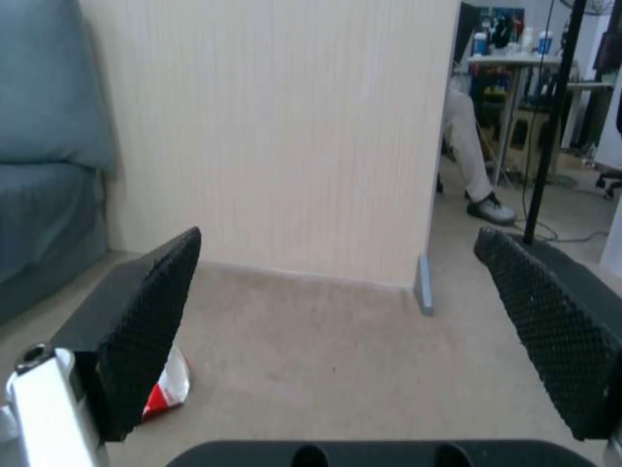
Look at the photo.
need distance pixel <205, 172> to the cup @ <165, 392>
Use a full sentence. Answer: Pixel <205, 172> and the cup @ <165, 392> are 638 mm apart.
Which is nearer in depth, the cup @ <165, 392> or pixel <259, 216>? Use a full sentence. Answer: Between the cup @ <165, 392> and pixel <259, 216>, the one more in the foreground is the cup @ <165, 392>.
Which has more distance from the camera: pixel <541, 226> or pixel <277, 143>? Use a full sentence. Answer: Measured from the camera, the farther of pixel <277, 143> and pixel <541, 226> is pixel <541, 226>.
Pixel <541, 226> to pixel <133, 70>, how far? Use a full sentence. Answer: Measured in 3D, the distance from pixel <541, 226> to pixel <133, 70> is 2070 mm.
